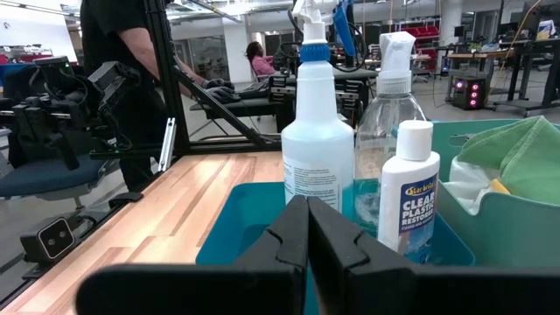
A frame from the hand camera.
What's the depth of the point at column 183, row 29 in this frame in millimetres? 5230 mm
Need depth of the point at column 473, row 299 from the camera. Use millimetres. 35 mm
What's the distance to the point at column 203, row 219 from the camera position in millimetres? 469 mm
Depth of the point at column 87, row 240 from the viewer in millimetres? 434 mm
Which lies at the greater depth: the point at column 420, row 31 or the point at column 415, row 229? the point at column 420, row 31
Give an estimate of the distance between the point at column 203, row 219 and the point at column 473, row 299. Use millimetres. 466 mm
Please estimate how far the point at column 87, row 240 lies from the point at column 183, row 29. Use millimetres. 5626 mm
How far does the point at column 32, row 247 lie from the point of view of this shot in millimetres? 367 mm
